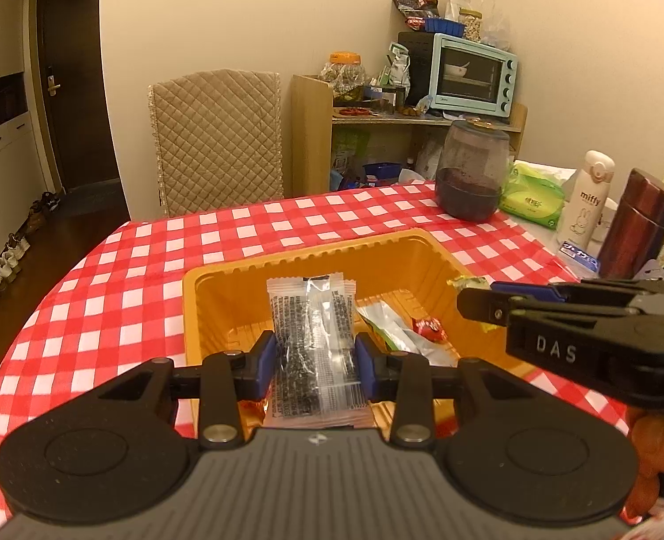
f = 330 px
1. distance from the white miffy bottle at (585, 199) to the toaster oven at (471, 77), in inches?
35.5 inches
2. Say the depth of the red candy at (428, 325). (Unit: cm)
31.8 centimeters
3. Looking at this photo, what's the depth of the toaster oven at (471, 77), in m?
1.052 meters
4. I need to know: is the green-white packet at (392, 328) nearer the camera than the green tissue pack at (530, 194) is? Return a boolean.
true
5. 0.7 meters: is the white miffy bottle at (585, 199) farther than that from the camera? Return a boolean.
false
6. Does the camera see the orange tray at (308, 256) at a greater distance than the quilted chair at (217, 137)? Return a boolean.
false
